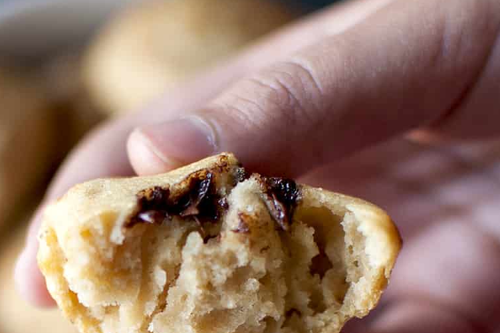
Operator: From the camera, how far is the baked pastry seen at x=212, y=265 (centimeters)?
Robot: 20.4 centimeters
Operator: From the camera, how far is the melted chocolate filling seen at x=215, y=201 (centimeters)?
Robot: 20.3 centimeters
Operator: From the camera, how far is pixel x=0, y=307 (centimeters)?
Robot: 30.4 centimeters
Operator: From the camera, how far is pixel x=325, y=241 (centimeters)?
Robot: 20.7 centimeters
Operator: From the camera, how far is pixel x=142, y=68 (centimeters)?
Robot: 29.7 centimeters
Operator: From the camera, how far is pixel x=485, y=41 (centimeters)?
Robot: 23.2 centimeters
